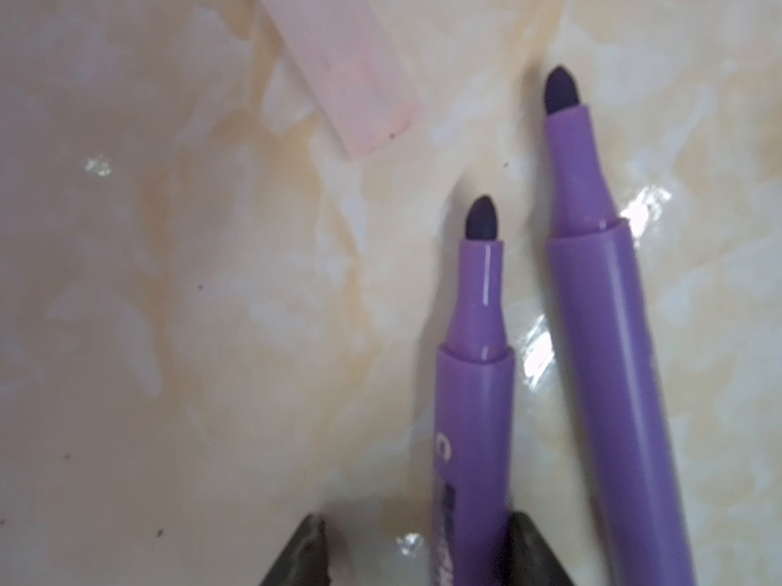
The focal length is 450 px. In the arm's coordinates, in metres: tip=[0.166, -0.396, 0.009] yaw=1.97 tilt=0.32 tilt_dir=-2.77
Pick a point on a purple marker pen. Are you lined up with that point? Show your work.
Purple marker pen: at (472, 360)
Where the gripper would land: (410, 527)
Gap right in the image ≈ 0.012 m
Gap up in the image ≈ 0.039 m
Image right, in the arm's axes = (cos(yaw), sin(yaw)) = (cos(1.97), sin(1.97)) = (-0.389, 0.921)
Image up, in the arm's axes = (-sin(yaw), cos(yaw)) = (-0.921, -0.389)
Move = gap right · image right + gap up · image up = 0.012 · (-0.389, 0.921) + 0.039 · (-0.921, -0.389) = (-0.041, -0.004) m
New position = tip + move = (0.166, -0.396) + (-0.041, -0.004) = (0.125, -0.400) m
Distance to move = √((-0.041)² + (-0.004)²) = 0.041 m
Lined up (within 0.02 m)? 0.041 ≥ 0.02, so no
